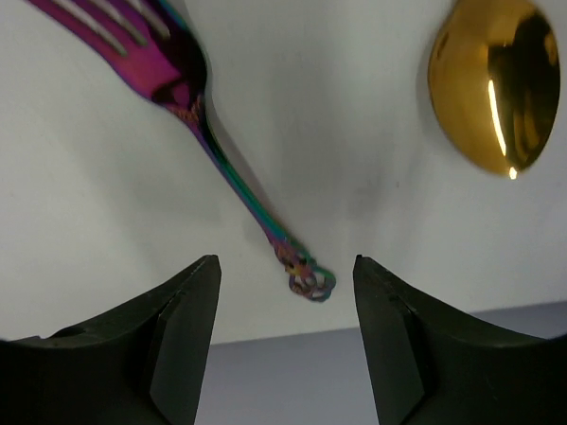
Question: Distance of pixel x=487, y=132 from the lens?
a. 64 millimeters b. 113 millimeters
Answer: b

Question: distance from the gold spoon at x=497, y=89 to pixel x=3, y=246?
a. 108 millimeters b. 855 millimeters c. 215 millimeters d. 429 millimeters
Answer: c

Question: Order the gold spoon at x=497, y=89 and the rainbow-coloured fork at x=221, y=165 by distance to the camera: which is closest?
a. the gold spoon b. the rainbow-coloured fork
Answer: a

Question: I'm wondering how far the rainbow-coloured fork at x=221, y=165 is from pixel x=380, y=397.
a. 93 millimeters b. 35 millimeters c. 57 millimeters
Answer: a

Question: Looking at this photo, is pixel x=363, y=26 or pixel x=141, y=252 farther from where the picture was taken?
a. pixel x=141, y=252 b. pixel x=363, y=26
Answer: a

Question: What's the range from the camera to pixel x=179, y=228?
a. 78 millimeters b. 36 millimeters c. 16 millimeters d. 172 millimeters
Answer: d

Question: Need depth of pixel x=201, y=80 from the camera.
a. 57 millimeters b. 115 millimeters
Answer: b

